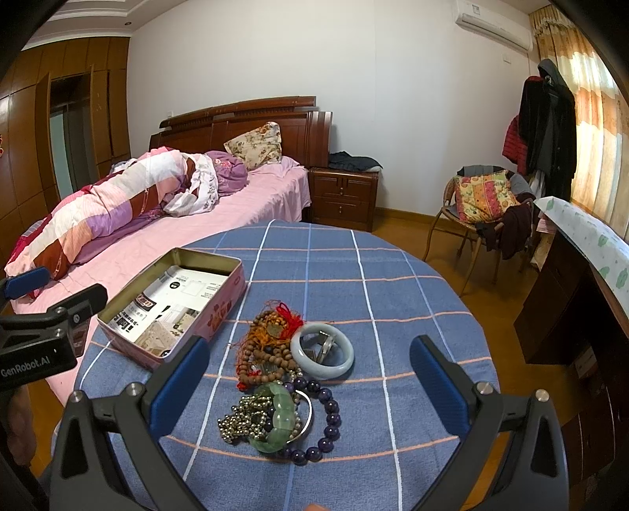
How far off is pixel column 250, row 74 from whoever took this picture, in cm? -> 166.5 cm
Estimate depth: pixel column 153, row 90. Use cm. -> 183.9 cm
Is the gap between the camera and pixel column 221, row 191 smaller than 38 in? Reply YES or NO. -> NO
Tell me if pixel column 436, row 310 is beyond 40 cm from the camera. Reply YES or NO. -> NO
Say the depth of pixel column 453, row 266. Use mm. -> 1487 mm
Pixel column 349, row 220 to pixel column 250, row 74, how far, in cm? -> 169.2 cm
